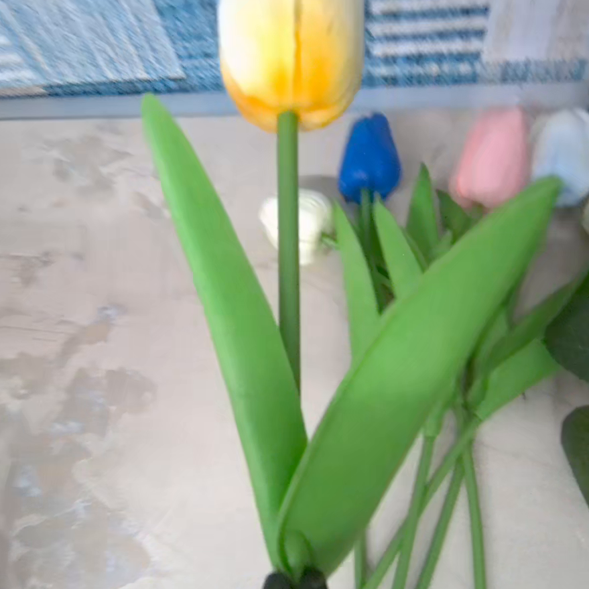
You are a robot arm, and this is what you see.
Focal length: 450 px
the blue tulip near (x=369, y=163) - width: 0.029 metres
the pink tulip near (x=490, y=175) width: 0.031 metres
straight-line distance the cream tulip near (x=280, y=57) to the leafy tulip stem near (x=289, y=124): 0.012 metres
